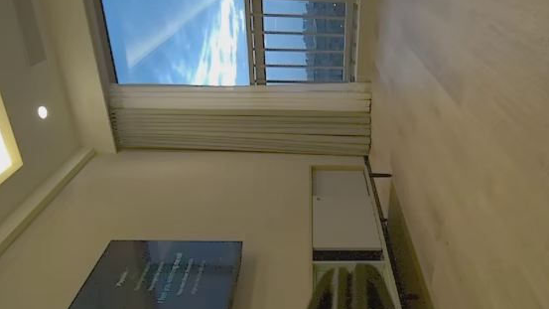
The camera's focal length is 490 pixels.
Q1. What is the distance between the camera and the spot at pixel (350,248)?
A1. Somewhere near 215.6 centimetres.

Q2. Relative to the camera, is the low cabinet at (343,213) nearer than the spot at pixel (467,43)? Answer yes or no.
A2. No

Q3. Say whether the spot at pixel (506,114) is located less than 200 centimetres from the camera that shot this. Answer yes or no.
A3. Yes

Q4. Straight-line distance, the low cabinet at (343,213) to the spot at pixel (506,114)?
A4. approx 132.1 centimetres

